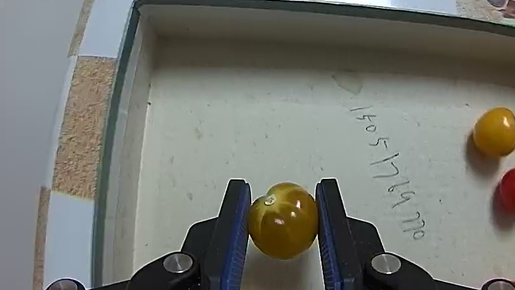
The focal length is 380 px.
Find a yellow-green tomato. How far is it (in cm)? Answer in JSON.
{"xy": [283, 219], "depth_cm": 10.8}
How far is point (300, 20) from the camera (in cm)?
15.0
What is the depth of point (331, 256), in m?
0.08
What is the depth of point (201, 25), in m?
0.16
